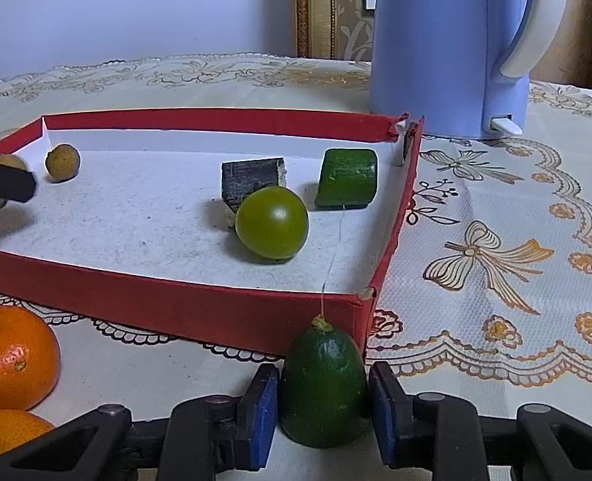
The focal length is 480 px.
Q: Estimate the true distance between the counter seen at x=554, y=284 and the oranges seen at x=6, y=358. Answer in cm.
A: 24.1
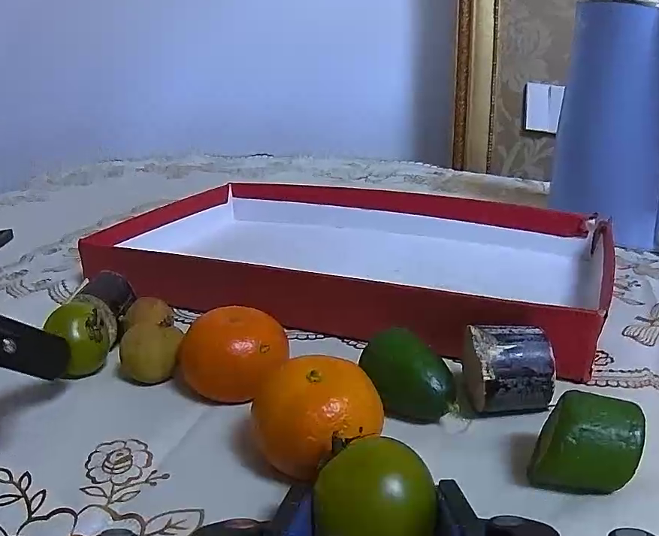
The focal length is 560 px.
Q: Estimate the true distance between the red box seen at x=349, y=295 and the dark cylinder seen at x=510, y=360. Answer in cm.
A: 9.0
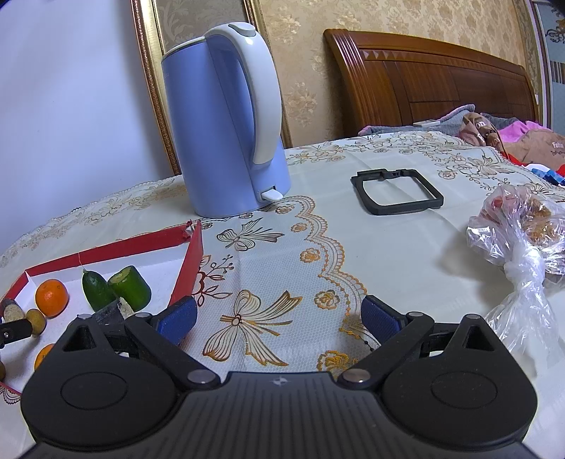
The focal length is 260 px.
Q: Estimate the true distance between point x=418, y=340 and point x=347, y=33. Answer in cm.
A: 105.1
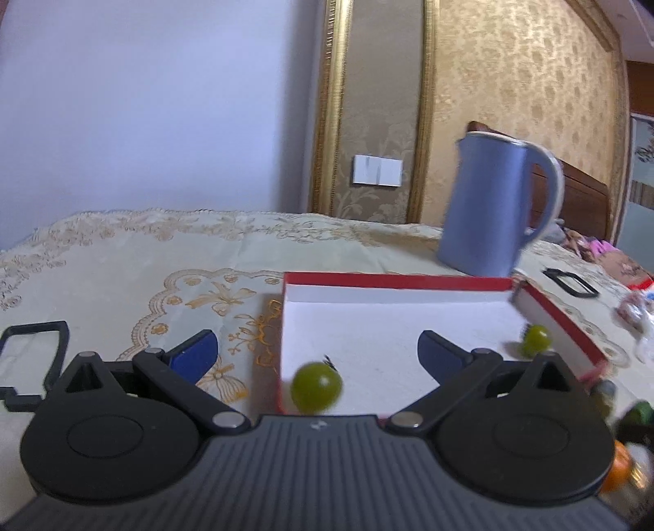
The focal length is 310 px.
Q: Estimate the true distance between the green tomato seen at x=316, y=386 and point x=99, y=320. Answer in cm.
A: 23.1
